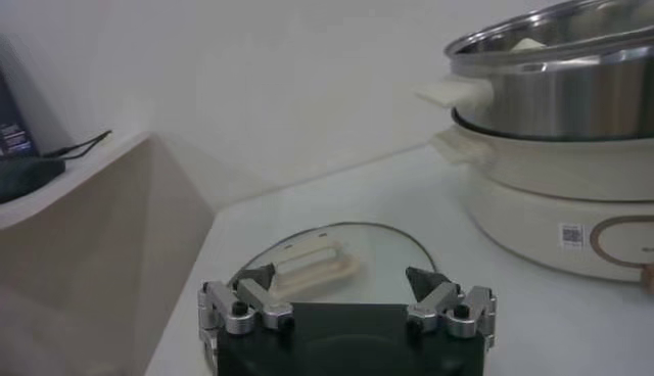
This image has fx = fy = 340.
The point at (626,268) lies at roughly 28.4 centimeters from the camera.
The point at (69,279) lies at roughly 77.0 centimeters from the camera.
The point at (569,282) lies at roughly 31.9 centimeters from the camera.
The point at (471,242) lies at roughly 40.7 centimeters from the camera.
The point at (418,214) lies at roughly 49.1 centimeters from the camera.
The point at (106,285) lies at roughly 78.5 centimeters from the camera.
